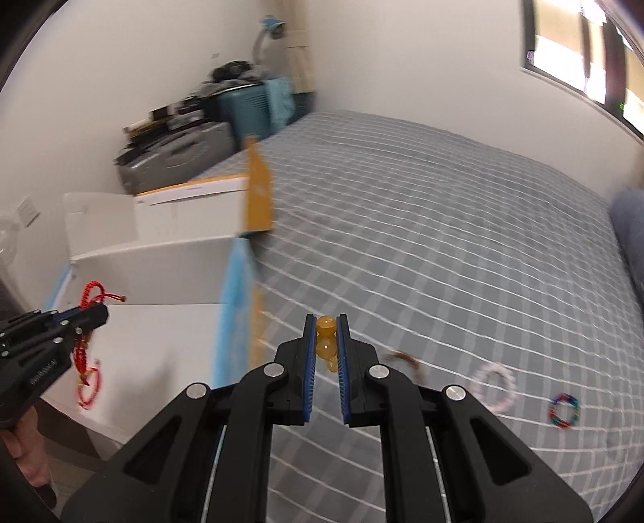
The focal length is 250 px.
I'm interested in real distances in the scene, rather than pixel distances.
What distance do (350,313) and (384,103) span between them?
1019mm

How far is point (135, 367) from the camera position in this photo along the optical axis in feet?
0.82

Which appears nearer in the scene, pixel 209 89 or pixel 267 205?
pixel 267 205

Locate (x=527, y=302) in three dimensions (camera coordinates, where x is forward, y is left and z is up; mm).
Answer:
(325, -344, -70)

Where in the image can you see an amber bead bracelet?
(327, 342)

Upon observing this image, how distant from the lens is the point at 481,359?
26.4 cm

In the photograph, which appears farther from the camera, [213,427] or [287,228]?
[287,228]

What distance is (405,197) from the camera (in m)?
0.57

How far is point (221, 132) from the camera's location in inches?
31.13

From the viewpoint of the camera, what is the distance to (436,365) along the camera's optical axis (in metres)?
0.27

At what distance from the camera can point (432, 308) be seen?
1.084 ft

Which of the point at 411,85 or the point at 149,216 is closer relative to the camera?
the point at 149,216

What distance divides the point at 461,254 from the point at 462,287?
90 mm

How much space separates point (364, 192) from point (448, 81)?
0.70 meters

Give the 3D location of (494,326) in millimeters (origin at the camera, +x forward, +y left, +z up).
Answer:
(299, -244, -94)

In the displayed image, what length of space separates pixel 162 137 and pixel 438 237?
0.96 metres

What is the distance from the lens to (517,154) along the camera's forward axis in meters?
0.74

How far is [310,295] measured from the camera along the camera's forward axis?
35.1cm
